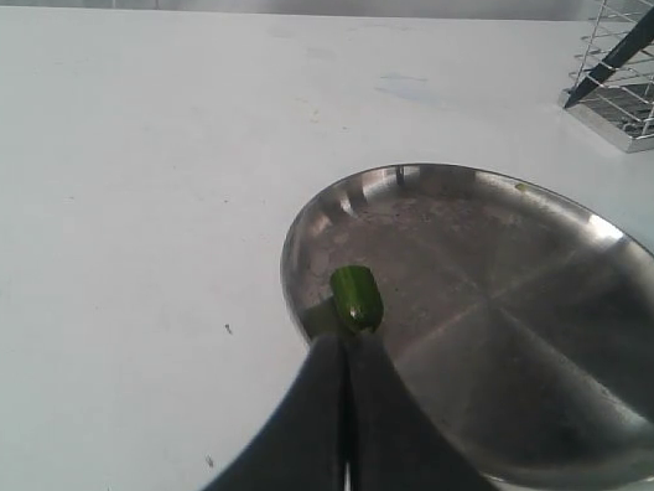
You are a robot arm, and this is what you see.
How close are the fingertips to the vegetable located at x=356, y=298, distance-wise in cm?
About 21.0 cm.

What left-right shift would put the TCP in line with the plate located at x=527, y=320 in cm?
11.0 cm to the right.

38 cm forward along the gripper axis — would that still leave it short of the plate located at x=527, y=320?
No.

